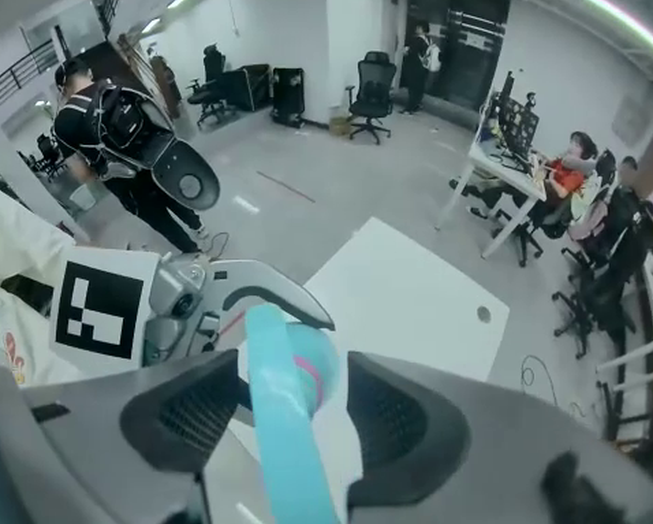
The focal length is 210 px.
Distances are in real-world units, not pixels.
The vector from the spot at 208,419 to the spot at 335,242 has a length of 1.67 metres.
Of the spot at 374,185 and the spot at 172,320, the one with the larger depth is the spot at 374,185.
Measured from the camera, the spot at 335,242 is 1.71 metres away.
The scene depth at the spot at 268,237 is 1.71 metres.
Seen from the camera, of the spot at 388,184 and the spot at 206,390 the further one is the spot at 388,184.
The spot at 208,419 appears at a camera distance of 0.07 metres.
